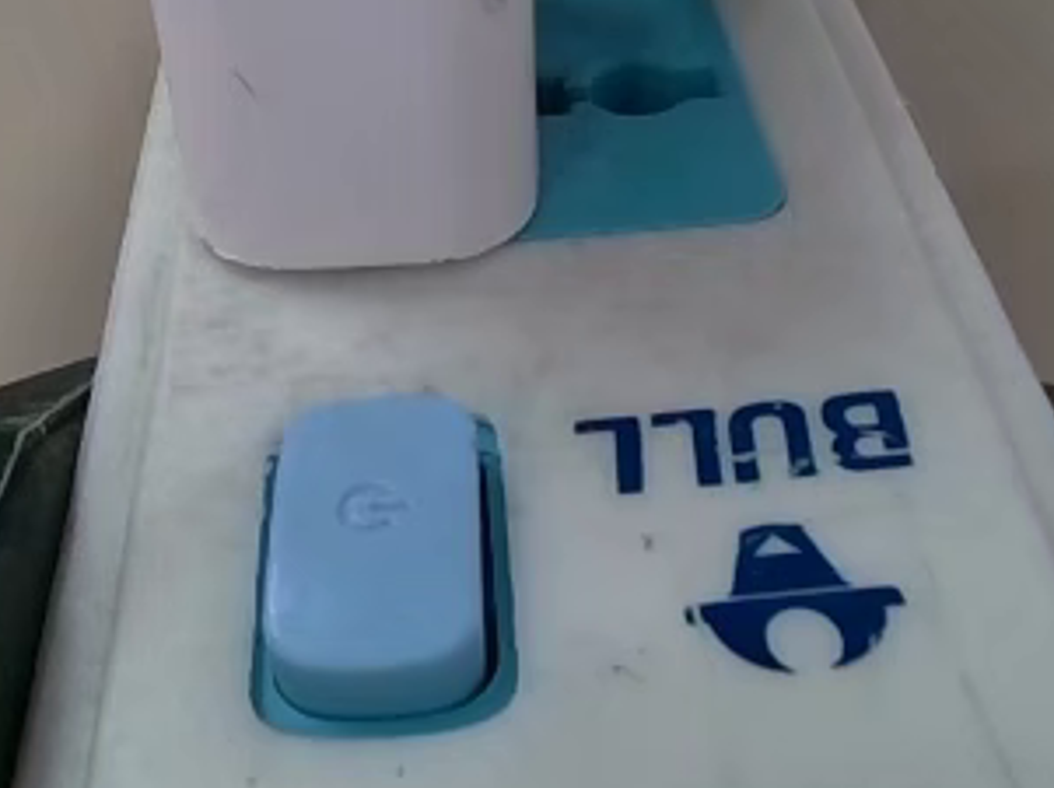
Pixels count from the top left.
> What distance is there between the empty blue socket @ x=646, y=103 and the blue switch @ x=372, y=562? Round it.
5 cm
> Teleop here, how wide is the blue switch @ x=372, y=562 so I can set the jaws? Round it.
1 cm
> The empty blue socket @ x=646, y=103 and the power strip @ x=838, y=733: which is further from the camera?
The empty blue socket
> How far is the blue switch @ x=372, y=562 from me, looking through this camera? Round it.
7 cm
